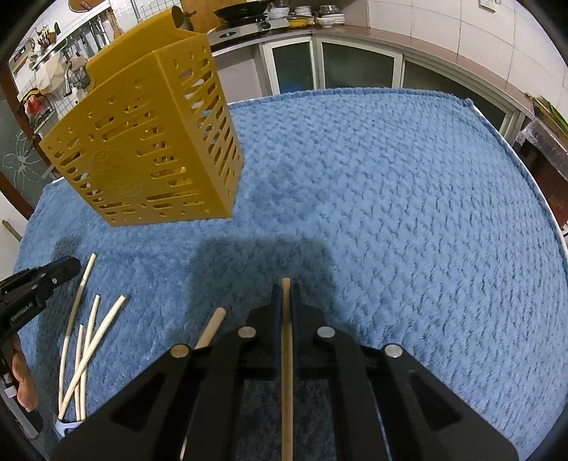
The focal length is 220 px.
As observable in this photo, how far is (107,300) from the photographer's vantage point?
14.0cm

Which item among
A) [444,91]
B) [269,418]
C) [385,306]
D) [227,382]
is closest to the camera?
[227,382]

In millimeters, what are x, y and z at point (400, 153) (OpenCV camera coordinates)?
(113, -78, 182)

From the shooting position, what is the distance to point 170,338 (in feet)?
0.398

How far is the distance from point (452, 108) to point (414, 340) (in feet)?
1.130

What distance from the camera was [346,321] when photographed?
11.6 centimetres

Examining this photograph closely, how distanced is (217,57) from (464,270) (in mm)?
1140

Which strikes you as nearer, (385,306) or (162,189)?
(385,306)

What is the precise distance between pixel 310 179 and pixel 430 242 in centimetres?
10.7

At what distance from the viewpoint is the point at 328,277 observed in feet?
0.432

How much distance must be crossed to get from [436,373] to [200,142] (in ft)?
0.658

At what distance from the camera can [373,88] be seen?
0.253 metres

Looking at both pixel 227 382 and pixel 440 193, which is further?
pixel 440 193

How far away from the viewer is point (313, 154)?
0.632ft

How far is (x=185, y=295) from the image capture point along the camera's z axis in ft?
0.449

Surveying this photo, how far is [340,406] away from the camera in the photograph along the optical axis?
0.133 ft

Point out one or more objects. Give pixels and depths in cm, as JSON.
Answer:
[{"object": "chopstick", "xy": [286, 355], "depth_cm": 10.3}]

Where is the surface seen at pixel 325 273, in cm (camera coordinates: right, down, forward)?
(2.6, 2.5, 13.3)
